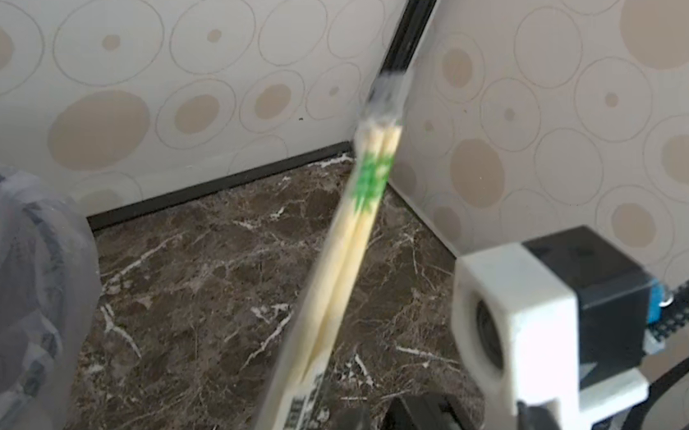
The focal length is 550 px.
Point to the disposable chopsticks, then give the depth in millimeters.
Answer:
(342, 263), 123 millimeters

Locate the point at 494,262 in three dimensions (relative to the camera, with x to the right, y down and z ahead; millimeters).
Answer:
(42, 12, 151)

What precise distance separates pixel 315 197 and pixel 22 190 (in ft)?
1.657

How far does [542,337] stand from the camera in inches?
5.30

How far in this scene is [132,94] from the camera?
65.6 cm

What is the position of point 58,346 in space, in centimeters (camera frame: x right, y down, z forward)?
(-13.9, 5.8, 32.0)

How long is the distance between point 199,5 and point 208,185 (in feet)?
0.832

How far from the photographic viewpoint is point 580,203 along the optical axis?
73.4 cm

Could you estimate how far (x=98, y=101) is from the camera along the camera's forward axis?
637mm

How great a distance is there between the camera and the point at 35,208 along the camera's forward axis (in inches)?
14.33

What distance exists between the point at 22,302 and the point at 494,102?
626 millimetres

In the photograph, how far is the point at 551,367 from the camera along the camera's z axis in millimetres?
138

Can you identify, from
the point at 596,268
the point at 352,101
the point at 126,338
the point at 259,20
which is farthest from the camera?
the point at 352,101

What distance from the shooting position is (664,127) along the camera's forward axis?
0.615 m

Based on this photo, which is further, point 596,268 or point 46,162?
point 46,162

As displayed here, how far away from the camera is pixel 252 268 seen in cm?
73.1

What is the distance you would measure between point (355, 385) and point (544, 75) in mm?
444

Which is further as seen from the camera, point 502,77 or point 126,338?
point 502,77
